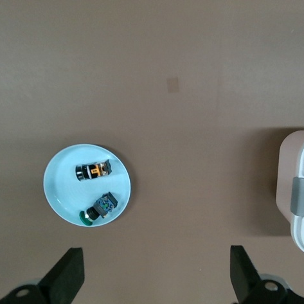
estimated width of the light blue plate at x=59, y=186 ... 0.187 metres
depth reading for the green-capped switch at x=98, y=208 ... 0.523 metres
